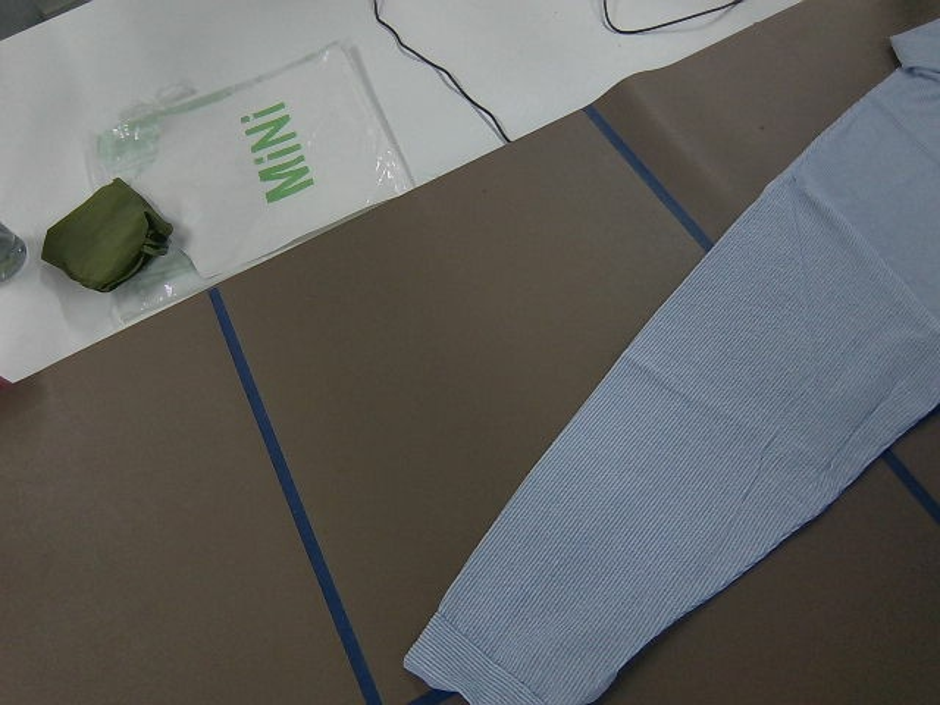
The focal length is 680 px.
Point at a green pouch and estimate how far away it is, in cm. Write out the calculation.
Pixel: (103, 241)
Edges: (65, 273), (152, 205)
Size in pixels = sqrt((152 - 65)^2 + (273 - 205)^2) = 110 px
Physical size ≈ 11.8 cm
Distance = focal length * physical size / size in pixels = 680 * 11.8 / 110 = 72.9 cm
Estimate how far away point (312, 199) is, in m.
0.798
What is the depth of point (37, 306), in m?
0.774
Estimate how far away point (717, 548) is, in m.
0.478
